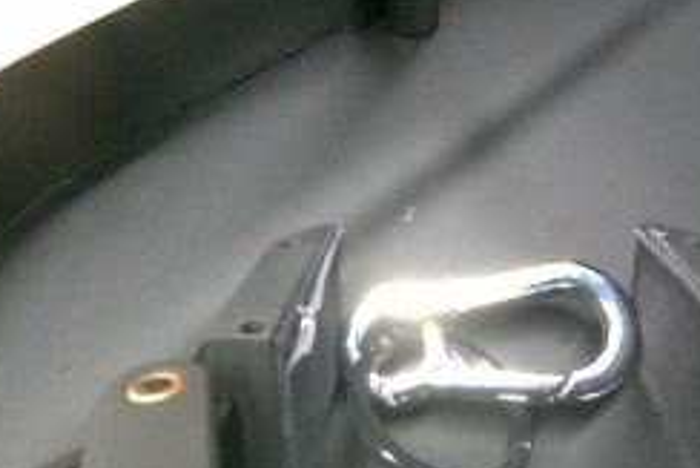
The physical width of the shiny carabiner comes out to 1.9 centimeters.
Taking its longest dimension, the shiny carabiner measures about 4.3 centimeters.
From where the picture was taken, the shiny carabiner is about 9.6 centimeters away.
